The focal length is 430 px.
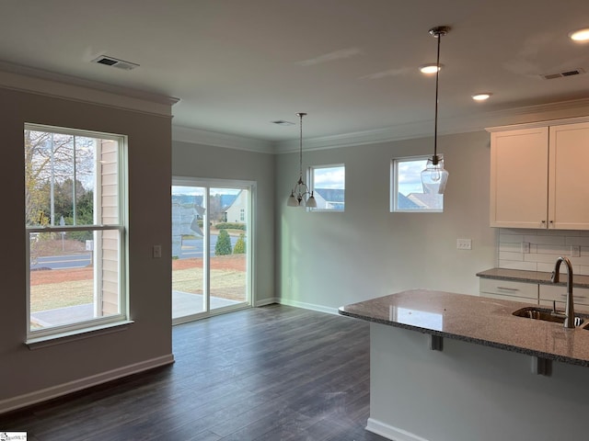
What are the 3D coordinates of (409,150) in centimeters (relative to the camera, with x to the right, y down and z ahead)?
(145, -88, 534)

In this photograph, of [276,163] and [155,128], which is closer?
[155,128]

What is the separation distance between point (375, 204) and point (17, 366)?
4.24m

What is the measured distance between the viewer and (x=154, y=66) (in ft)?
10.3

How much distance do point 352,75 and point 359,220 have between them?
2.82 metres

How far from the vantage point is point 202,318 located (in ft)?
19.4

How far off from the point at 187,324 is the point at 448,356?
12.7 ft

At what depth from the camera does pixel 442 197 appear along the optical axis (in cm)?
515

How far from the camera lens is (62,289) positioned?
361 centimetres

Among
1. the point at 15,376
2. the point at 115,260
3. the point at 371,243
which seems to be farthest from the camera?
the point at 371,243

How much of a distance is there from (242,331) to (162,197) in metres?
2.10

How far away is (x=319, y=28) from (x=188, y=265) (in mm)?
4106

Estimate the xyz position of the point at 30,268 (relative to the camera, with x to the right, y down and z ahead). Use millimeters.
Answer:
(-2112, 387, 3408)

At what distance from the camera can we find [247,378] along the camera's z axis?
3812 mm

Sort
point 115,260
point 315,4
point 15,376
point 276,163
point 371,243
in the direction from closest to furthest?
point 315,4, point 15,376, point 115,260, point 371,243, point 276,163

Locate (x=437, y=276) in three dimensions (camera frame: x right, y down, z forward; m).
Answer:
(1.73, 0.67, 5.14)

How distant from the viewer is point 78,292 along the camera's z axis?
147 inches

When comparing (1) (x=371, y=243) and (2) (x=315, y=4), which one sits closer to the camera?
(2) (x=315, y=4)

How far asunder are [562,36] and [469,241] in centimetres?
271

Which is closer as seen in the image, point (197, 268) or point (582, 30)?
point (582, 30)

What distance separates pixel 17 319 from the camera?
3.23 metres

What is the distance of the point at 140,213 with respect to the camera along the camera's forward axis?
3963mm

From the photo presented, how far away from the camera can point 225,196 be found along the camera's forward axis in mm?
6281
